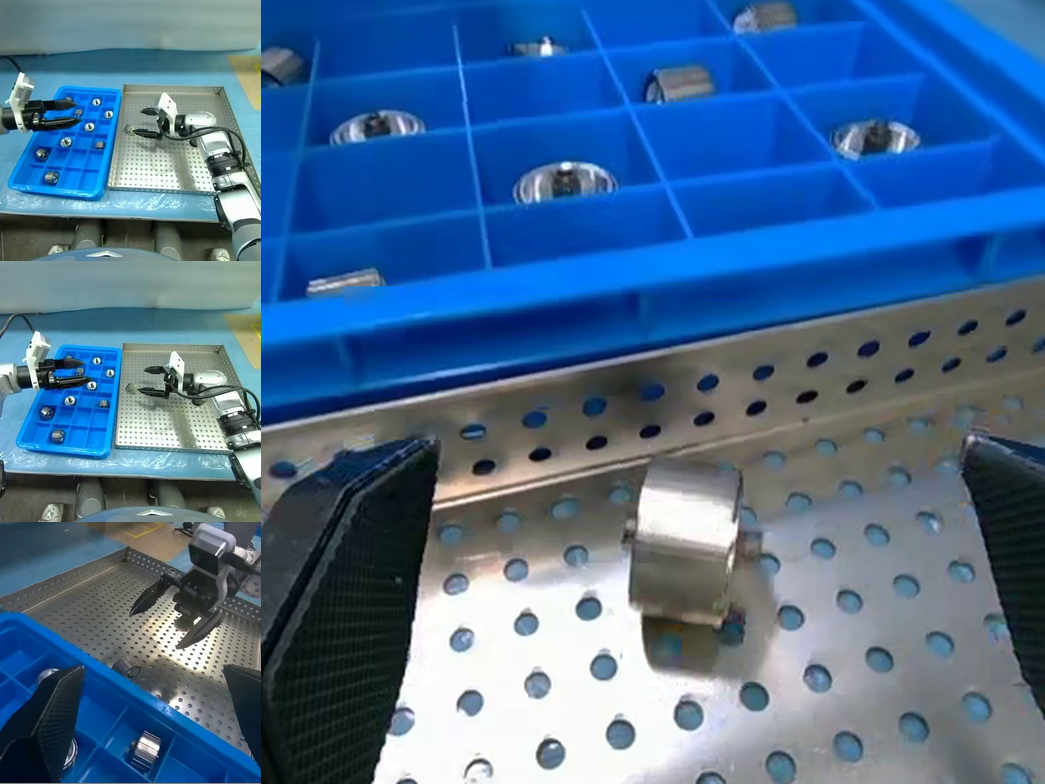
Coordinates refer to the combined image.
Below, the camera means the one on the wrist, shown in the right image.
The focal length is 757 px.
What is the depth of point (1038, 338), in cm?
21.1
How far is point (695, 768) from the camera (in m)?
0.15
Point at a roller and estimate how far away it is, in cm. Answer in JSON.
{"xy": [686, 539], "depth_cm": 14.9}
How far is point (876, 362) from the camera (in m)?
0.20
